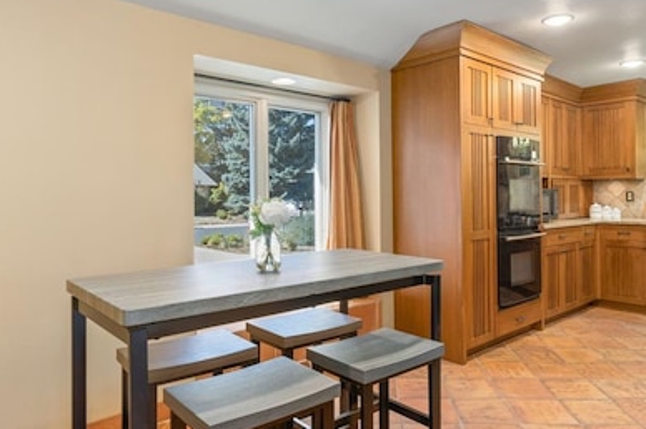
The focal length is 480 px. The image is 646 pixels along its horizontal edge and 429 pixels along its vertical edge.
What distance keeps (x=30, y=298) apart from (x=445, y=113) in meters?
2.73

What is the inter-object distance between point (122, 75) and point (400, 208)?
7.20ft

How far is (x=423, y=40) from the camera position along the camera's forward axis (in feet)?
11.2

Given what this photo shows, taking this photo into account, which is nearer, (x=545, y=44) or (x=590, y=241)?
(x=545, y=44)

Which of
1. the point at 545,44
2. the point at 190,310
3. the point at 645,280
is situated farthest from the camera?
the point at 645,280

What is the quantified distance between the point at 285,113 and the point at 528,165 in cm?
204

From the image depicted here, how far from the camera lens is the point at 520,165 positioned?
12.3 ft

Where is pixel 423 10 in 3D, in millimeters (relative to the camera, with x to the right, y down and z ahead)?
(657, -1319, 2985)

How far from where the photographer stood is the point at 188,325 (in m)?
1.41

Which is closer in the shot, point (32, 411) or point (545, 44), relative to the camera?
point (32, 411)

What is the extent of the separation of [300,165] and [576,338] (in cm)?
272

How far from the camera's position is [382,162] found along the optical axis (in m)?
3.77

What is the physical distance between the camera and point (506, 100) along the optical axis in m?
3.65

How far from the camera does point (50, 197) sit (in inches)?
91.4

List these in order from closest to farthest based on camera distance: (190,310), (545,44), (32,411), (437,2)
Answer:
(190,310)
(32,411)
(437,2)
(545,44)

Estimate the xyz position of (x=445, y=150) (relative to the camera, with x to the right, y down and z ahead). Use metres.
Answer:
(0.90, -0.47, 3.40)

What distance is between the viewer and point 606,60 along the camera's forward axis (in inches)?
160

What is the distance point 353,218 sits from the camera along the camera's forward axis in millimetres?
3759

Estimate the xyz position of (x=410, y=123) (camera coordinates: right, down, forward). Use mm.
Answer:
(696, -717, 3673)

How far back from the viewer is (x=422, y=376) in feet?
10.5

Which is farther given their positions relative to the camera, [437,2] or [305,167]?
[305,167]

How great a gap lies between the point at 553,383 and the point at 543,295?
1.21 metres

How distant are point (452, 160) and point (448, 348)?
1.37 metres
